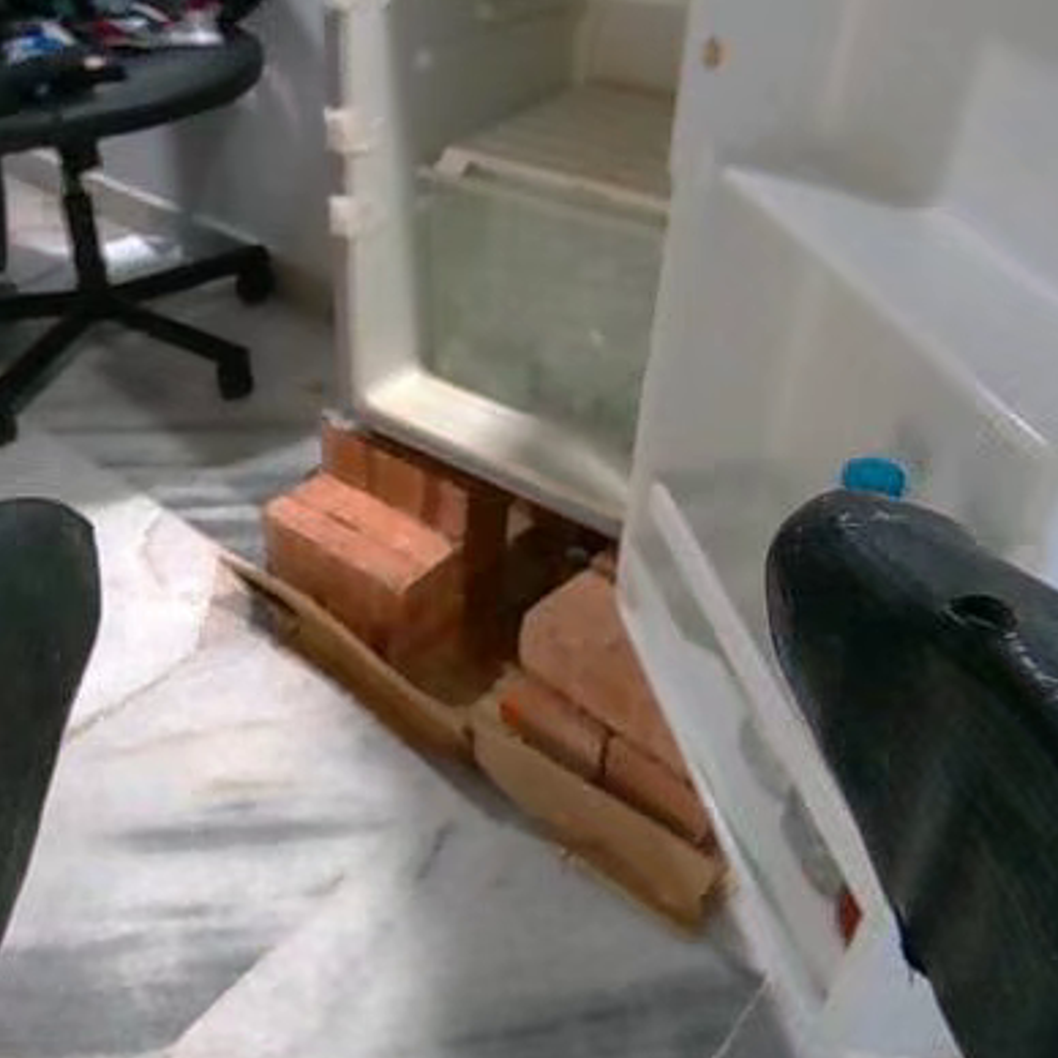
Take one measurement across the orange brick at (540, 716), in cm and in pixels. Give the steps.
Actual size ≈ 10.7 cm
Edges: (502, 691), (604, 759)
Size in the image = sqrt((604 - 502)^2 + (759 - 691)^2) = 123 px
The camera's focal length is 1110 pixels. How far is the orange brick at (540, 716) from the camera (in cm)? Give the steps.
Depth = focal length * actual size / size in the image = 1110 * 10.7 / 123 = 96.6 cm
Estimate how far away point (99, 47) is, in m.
1.32
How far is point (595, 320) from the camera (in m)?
0.99
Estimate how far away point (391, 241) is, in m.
1.05
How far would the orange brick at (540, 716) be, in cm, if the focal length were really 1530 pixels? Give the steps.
Depth = focal length * actual size / size in the image = 1530 * 10.7 / 123 = 133.1 cm
